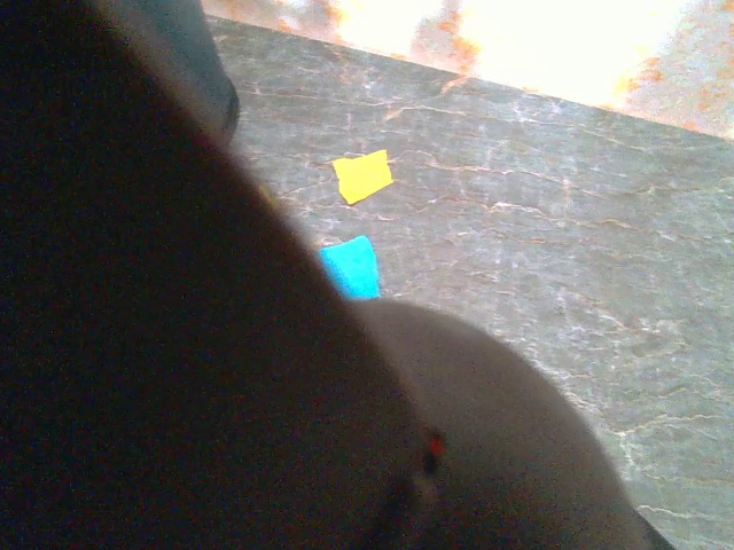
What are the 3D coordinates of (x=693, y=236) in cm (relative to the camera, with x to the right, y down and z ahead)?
(24.2, -2.6, 33.4)

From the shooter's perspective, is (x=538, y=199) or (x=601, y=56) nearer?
(x=538, y=199)

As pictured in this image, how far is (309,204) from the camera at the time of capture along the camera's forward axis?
14.15 inches

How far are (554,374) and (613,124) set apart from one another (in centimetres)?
25.4

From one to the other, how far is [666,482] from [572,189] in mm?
217

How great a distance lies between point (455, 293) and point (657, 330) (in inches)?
5.28

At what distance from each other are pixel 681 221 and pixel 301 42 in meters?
0.404

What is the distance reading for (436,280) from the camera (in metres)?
0.319

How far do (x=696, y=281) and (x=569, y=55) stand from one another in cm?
22.4

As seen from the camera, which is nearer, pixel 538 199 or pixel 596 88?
pixel 538 199

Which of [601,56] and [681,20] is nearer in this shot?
[681,20]

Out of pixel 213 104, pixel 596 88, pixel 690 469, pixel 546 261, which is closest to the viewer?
pixel 690 469

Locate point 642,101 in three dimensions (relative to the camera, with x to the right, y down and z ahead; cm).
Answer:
(24.4, -15.3, 40.0)

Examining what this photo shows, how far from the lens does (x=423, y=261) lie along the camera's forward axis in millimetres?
327

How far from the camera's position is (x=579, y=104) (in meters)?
0.418

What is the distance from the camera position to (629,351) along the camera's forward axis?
287 mm

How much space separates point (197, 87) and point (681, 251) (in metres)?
0.391

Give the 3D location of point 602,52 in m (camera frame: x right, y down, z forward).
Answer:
(0.200, -0.190, 0.384)

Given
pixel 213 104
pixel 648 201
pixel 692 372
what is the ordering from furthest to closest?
1. pixel 213 104
2. pixel 648 201
3. pixel 692 372

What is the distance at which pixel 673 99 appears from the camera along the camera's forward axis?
38.8cm

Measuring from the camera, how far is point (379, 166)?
380 mm

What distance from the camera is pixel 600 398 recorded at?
0.891 feet

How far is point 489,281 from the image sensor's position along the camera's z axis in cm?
31.8
